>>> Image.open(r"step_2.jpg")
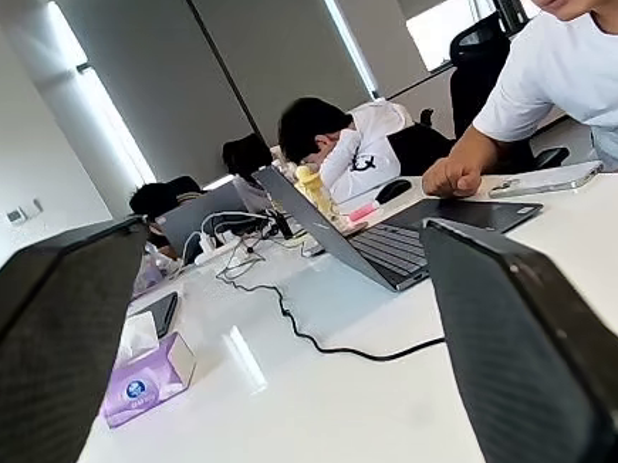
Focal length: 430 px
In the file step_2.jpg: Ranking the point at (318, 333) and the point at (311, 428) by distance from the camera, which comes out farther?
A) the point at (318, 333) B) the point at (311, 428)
A)
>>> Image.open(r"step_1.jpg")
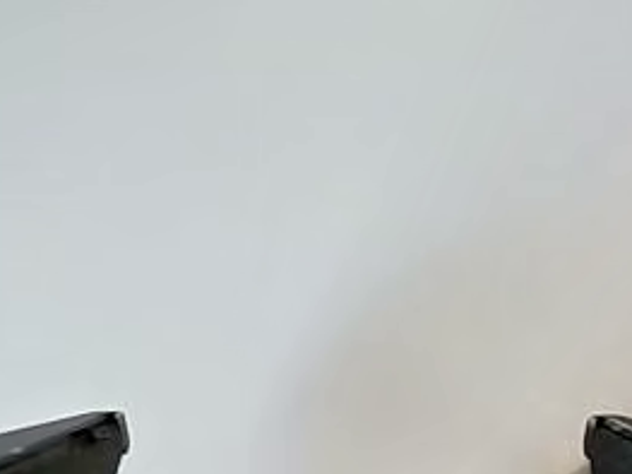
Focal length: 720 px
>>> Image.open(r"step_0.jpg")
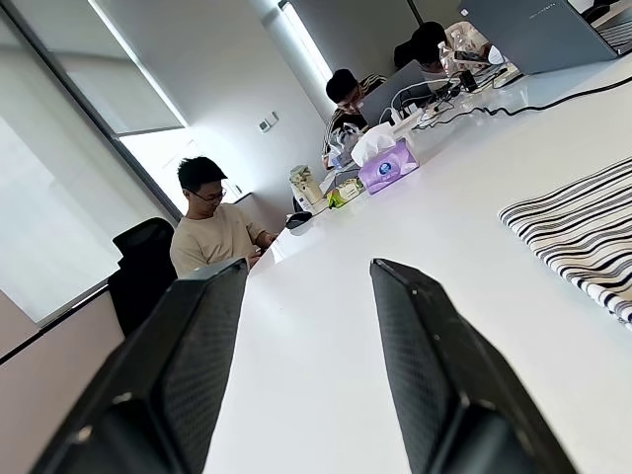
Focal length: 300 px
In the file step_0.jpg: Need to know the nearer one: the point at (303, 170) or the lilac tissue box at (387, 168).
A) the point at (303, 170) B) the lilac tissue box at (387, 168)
B)
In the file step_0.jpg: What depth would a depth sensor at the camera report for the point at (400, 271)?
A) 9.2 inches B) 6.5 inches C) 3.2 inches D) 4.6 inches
C)
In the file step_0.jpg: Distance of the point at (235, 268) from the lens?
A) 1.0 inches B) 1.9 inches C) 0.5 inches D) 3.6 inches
D)
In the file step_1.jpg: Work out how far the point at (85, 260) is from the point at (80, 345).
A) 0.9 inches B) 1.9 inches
A)
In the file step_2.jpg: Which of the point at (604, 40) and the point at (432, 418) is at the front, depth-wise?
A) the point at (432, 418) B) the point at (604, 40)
A)
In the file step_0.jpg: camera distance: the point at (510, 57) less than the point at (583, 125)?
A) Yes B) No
B)
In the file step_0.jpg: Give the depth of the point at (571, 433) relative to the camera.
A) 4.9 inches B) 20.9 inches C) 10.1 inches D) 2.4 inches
A)
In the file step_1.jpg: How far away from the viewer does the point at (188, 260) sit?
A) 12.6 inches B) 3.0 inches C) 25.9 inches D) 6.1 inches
D)
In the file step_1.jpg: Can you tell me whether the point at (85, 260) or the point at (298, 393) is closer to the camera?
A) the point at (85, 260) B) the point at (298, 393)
B)
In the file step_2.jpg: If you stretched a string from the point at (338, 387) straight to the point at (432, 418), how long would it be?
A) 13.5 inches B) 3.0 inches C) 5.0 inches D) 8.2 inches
C)
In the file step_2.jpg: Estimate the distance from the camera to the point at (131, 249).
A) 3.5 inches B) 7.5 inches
A)
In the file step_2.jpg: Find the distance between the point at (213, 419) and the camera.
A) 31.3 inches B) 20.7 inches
B)
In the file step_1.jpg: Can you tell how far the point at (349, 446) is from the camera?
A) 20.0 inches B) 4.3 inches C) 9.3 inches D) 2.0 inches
B)
